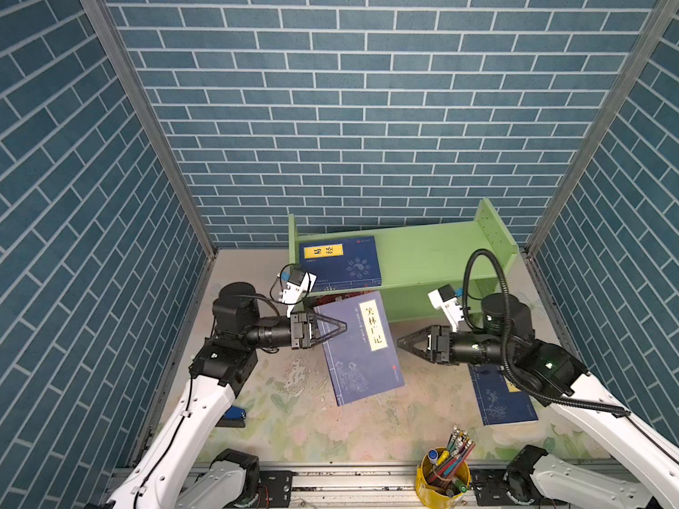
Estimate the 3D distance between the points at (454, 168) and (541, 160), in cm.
25.9
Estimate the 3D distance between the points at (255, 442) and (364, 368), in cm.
40.0
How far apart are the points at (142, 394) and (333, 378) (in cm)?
60.5
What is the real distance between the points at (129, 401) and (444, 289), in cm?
81.0
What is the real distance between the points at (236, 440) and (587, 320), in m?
1.018
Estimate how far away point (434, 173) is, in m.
1.047
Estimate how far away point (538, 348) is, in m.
0.531
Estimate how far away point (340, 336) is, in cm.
63.0
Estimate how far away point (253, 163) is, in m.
1.018
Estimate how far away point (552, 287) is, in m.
1.185
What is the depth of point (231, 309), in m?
0.519
